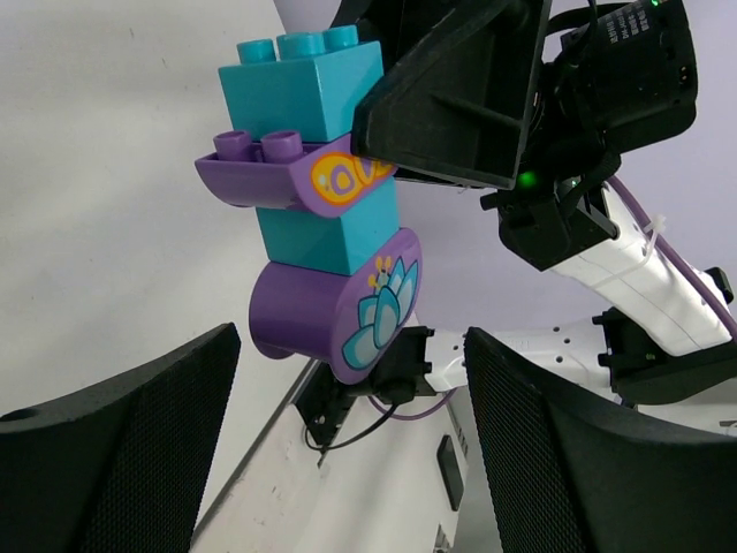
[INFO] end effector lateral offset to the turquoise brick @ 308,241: 0.4 in left
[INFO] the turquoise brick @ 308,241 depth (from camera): 4.9 in
